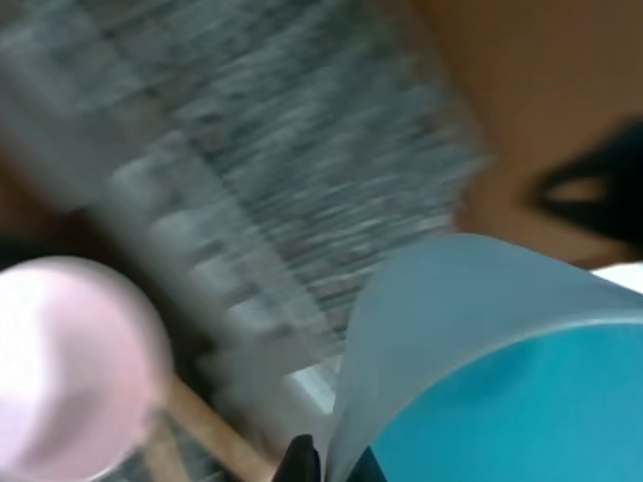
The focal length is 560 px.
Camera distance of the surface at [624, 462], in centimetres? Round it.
13

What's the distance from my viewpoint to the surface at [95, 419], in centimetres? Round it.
34

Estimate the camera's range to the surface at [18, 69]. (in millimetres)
336

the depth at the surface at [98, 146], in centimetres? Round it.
35

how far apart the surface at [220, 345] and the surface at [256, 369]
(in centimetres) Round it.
3

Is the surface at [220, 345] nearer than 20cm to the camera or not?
No.

